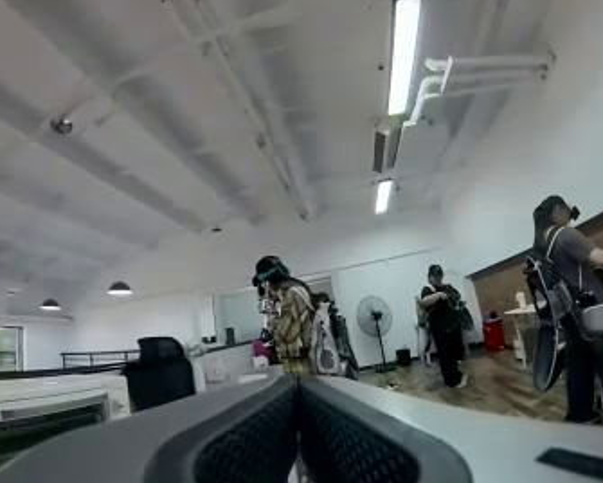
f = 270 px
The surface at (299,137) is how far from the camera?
3.41 metres
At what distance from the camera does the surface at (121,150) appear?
3.16 metres
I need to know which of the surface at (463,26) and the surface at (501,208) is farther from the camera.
the surface at (501,208)
